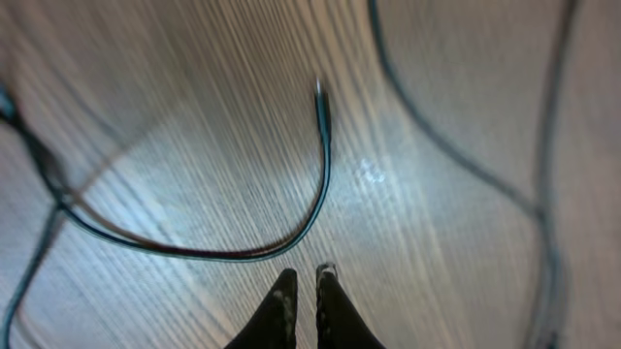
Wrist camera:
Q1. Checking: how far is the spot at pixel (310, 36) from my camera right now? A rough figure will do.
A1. 0.17 meters

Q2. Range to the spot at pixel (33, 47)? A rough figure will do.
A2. 0.17 meters

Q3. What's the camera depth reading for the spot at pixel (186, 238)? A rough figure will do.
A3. 0.21 meters

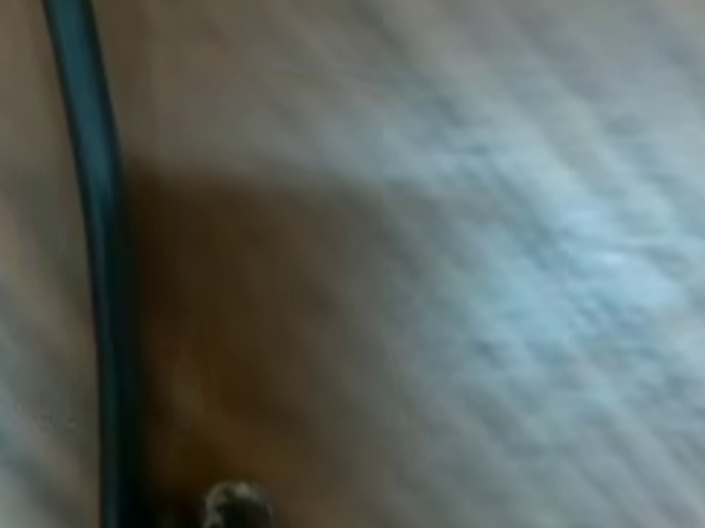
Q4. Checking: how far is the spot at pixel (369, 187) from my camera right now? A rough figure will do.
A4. 0.09 meters

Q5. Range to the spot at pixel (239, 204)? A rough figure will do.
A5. 0.09 meters

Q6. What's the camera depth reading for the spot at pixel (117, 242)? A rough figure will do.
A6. 0.09 meters

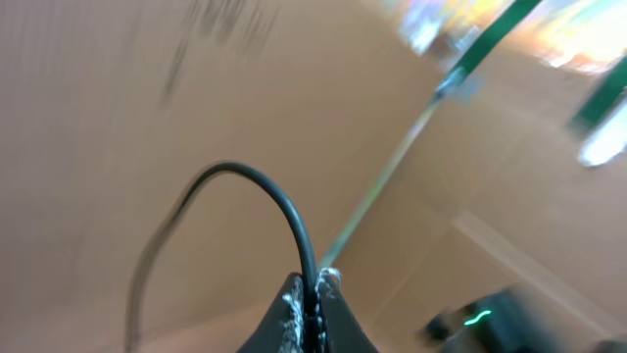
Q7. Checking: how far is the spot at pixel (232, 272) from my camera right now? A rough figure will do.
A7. 0.72 meters

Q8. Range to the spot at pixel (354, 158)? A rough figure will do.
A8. 0.78 meters

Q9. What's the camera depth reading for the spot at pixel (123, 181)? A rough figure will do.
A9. 0.42 meters

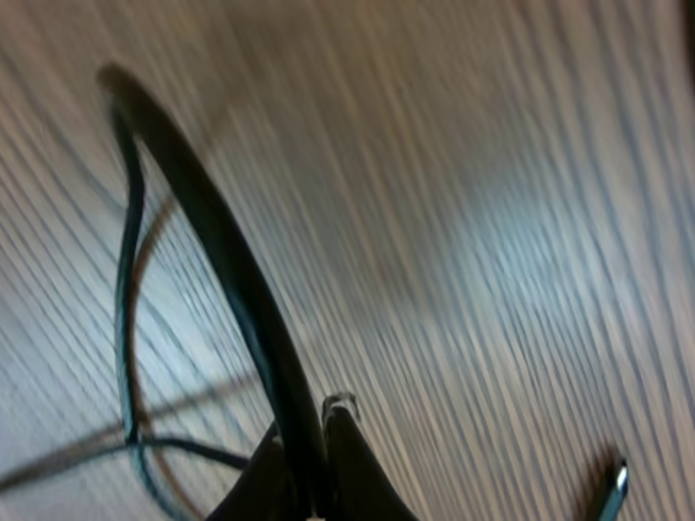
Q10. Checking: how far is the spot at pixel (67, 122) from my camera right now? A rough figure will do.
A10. 0.14 meters

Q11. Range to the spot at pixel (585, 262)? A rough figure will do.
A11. 0.14 meters

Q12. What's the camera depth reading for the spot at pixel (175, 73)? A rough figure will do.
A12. 0.13 meters

